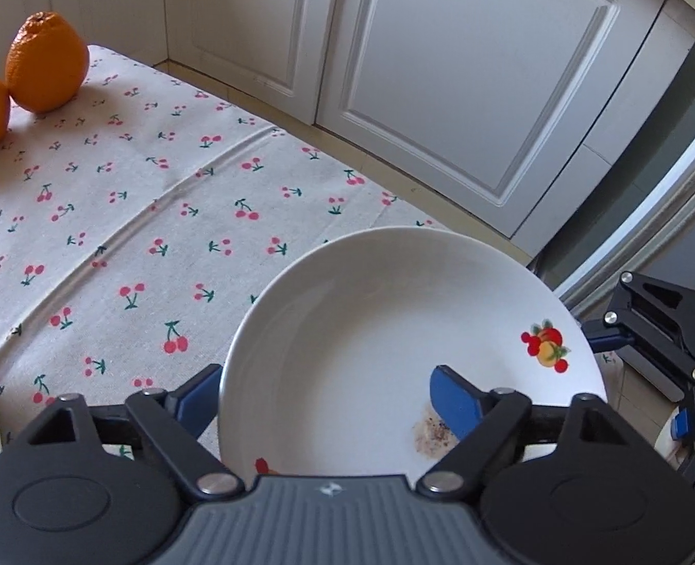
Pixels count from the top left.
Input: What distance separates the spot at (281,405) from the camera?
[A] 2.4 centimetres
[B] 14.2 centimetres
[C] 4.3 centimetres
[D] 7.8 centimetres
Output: [B]
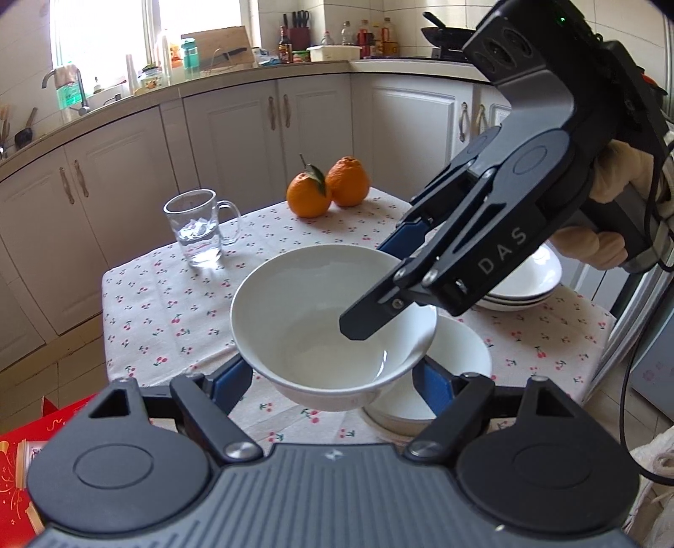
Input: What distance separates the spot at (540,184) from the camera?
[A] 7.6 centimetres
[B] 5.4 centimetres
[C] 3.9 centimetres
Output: [A]
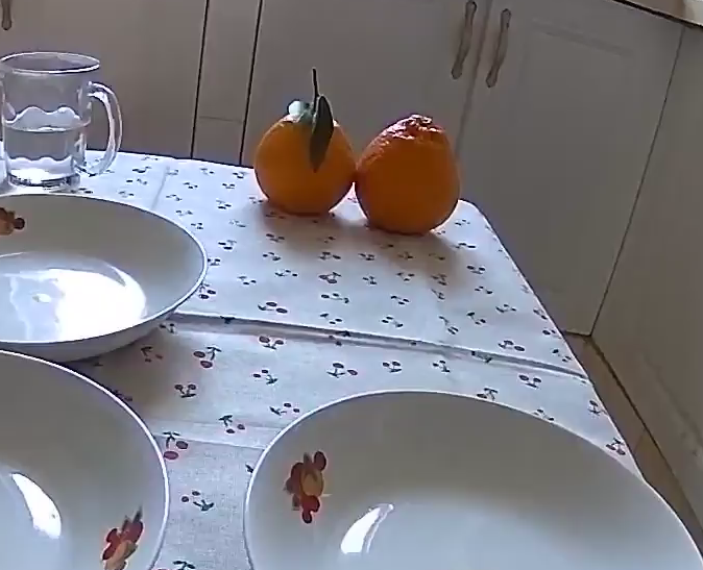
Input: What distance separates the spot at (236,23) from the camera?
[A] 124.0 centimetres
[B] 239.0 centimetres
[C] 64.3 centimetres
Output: [A]
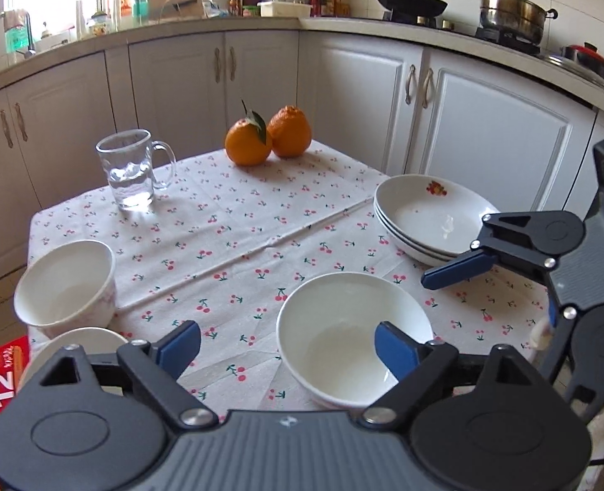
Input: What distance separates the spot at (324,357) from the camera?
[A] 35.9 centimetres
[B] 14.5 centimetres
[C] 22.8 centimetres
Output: [C]
